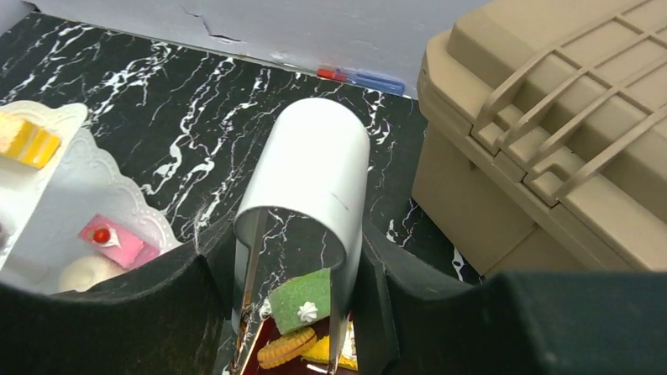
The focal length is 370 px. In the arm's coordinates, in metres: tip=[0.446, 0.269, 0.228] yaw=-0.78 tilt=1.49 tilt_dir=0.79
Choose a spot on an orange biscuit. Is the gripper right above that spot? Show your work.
Orange biscuit: pixel (287, 347)
Going straight down, the gripper lands at: (292, 220)
Error right in the image ~ -0.020 m
Error up in the image ~ -0.018 m
Image right, in the arm's axes = (cos(yaw), sin(yaw)) = (cos(-0.78), sin(-0.78)) = (0.711, -0.703)
Image up, in the arm's axes = (-sin(yaw), cos(yaw)) = (0.703, 0.711)
Move = error right * image right + error up * image up = -0.020 * (0.711, -0.703) + (-0.018) * (0.703, 0.711) = (-0.027, 0.001) m
Goal = tip + move = (0.446, 0.269) + (-0.027, 0.001) = (0.419, 0.270) m
Length of the move = sqrt((-0.027)**2 + 0.001**2) = 0.027 m
Lined up (within 0.02 m)? 0.027 >= 0.02, so no
